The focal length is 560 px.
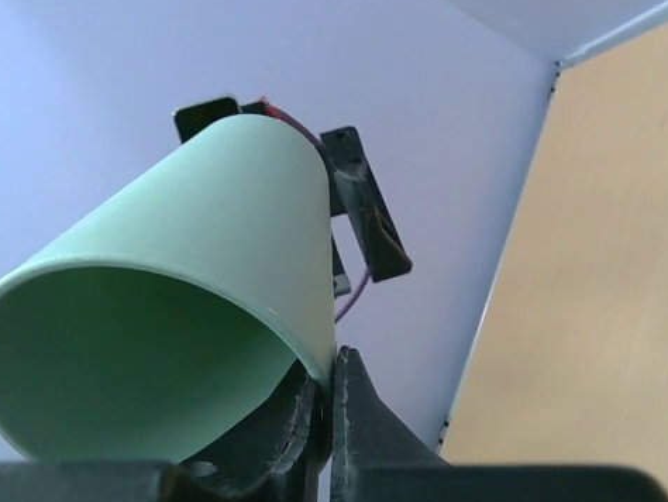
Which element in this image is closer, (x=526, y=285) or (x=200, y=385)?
(x=200, y=385)

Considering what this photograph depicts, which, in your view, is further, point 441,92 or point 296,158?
point 441,92

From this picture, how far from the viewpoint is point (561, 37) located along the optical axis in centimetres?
89.8

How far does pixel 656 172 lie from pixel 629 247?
9.6cm

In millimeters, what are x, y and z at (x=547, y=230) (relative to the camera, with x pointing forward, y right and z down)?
(816, 316, -30)

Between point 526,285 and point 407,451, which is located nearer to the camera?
point 407,451

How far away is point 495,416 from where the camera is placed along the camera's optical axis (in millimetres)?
764

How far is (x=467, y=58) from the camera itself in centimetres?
90.9

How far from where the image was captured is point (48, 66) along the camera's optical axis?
28.97 inches

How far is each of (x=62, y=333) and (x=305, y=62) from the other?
2.454ft

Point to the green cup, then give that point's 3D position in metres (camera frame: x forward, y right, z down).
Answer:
(167, 313), at (0.186, -0.055, 0.021)

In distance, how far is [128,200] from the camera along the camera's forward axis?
13.2 centimetres

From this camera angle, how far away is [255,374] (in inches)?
7.02

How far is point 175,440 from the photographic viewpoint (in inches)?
6.23

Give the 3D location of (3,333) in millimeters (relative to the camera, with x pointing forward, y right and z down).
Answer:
(127, -75, 19)

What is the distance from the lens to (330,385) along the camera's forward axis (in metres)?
0.116

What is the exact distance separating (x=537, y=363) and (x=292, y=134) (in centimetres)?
61.7

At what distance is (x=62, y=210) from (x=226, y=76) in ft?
0.940
